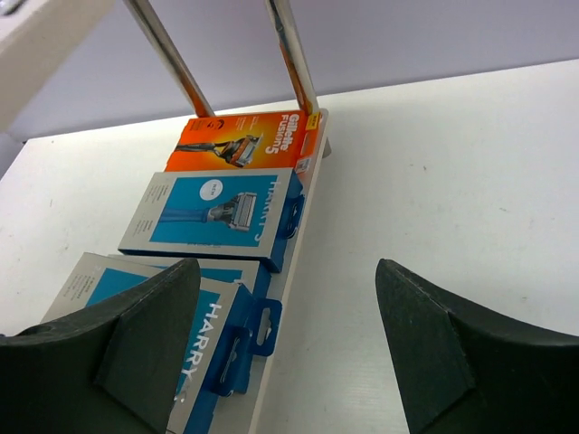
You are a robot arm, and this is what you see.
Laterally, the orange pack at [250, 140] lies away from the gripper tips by 4.4 cm left.
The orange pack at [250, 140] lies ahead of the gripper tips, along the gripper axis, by 28.1 cm.
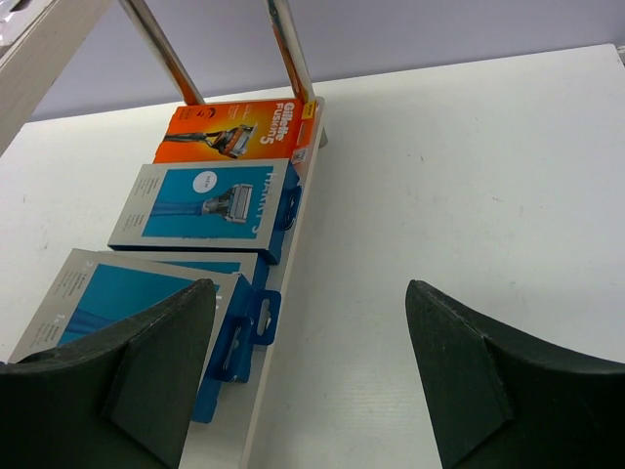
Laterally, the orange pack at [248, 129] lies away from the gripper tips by 7.2 cm left.
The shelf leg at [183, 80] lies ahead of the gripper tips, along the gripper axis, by 38.2 cm.
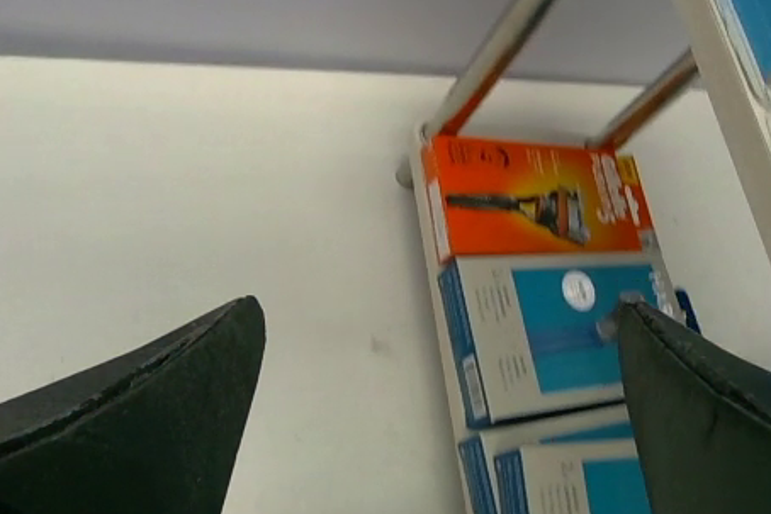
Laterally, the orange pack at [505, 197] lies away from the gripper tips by 3.2 cm right.
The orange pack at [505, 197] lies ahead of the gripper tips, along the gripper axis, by 26.6 cm.
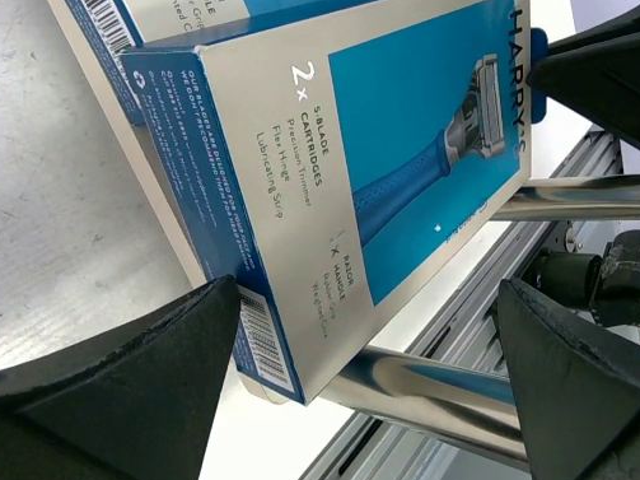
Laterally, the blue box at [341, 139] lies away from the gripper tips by 0.9 cm left.
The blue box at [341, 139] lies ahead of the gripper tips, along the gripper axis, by 3.3 cm.
